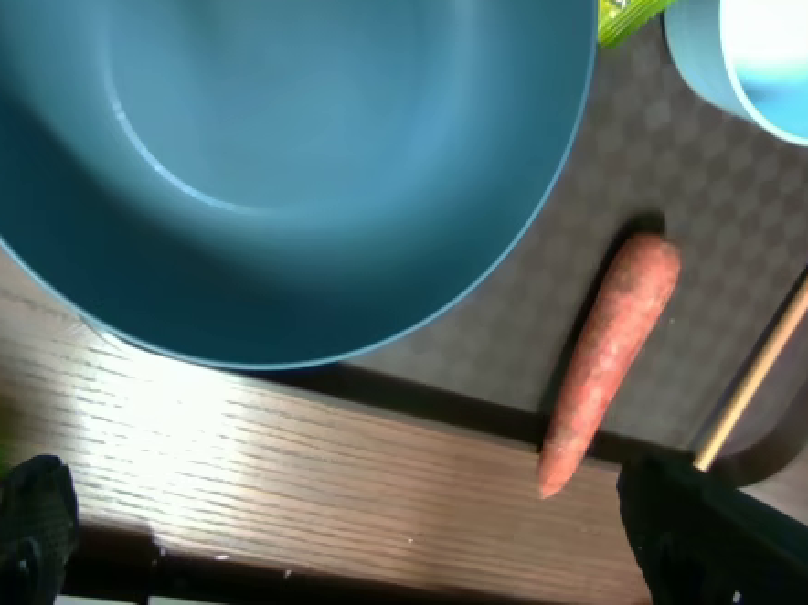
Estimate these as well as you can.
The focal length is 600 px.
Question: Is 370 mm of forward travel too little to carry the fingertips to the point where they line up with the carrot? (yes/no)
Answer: No

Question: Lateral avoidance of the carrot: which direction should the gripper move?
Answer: Left

